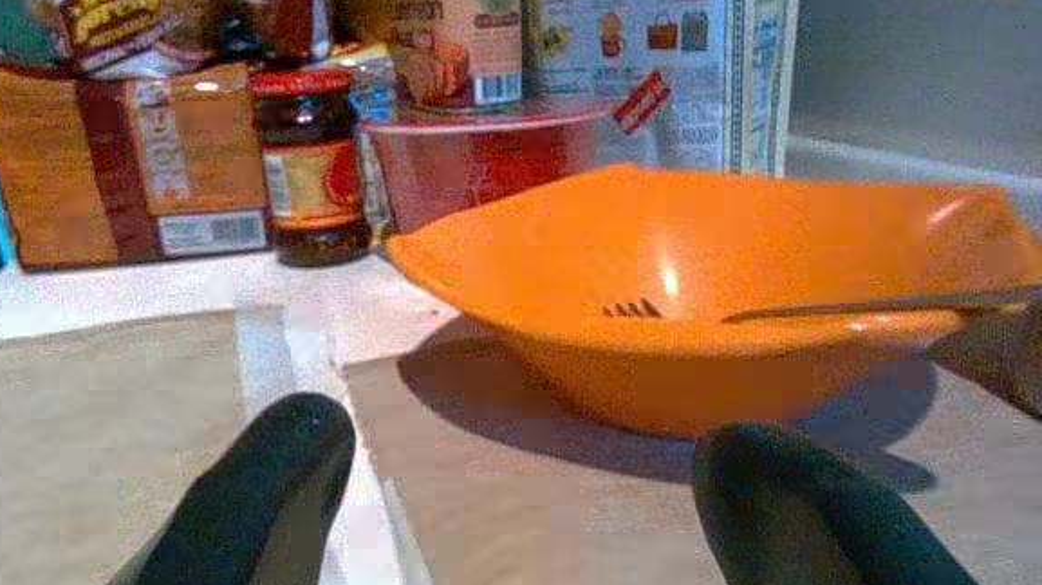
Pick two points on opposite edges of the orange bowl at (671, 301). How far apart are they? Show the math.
Actual size ≈ 13.5 cm
Edge pixels: (420, 287), (963, 319)
Apparent size = √((963 − 420)² + (319 − 287)²) = 544 px
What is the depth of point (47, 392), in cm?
29.4
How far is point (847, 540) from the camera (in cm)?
7.0
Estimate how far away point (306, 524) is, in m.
0.086
